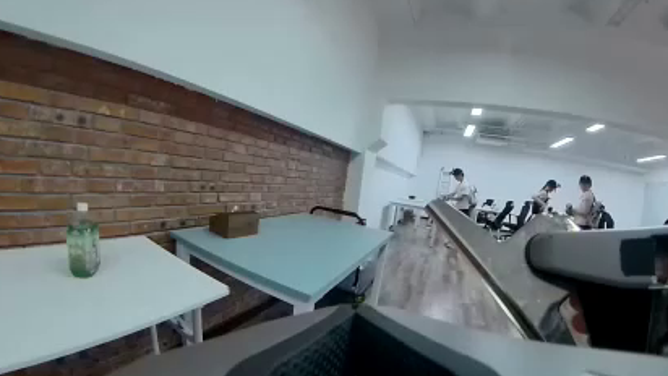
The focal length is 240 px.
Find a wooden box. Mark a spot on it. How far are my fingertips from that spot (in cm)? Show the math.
Where the fingertips would meet: at (364, 296), depth ≈ 11.0 cm
Wooden box: at (231, 226), depth ≈ 102.4 cm
Forward = object depth - fingertip depth = 102.4 - 11.0 = 91.4 cm
Right of the fingertips ≈ -53.2 cm
Down from the fingertips ≈ 13.3 cm
Straight-line distance = sqrt(forward^2 + right^2 + down^2) = sqrt(91.4^2 + (-53.2)^2 + 13.3^2) = 106.6 cm
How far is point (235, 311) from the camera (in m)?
1.38
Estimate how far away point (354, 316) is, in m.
0.10
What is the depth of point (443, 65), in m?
2.48
